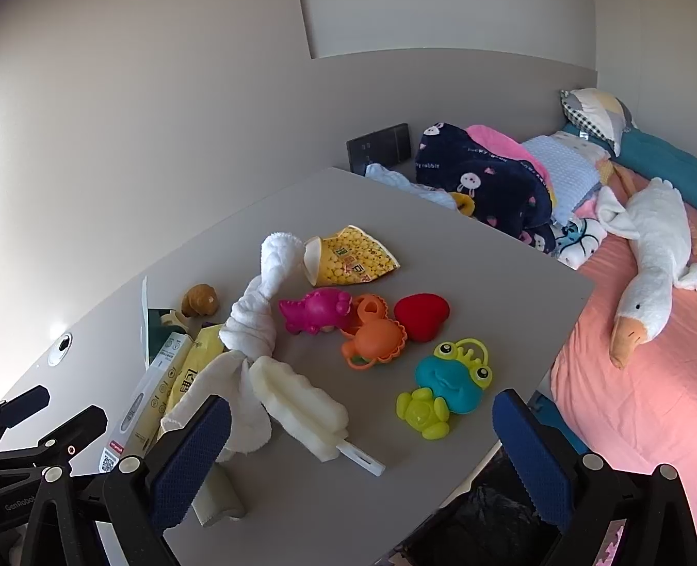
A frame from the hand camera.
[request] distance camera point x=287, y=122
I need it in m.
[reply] About 0.483 m
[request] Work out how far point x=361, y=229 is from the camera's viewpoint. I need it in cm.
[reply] About 40.6 cm
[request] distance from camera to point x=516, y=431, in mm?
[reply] About 81 mm
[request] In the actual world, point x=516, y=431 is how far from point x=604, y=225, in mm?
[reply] About 923 mm
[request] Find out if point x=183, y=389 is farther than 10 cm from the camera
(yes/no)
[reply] Yes
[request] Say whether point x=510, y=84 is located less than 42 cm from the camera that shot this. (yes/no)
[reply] No
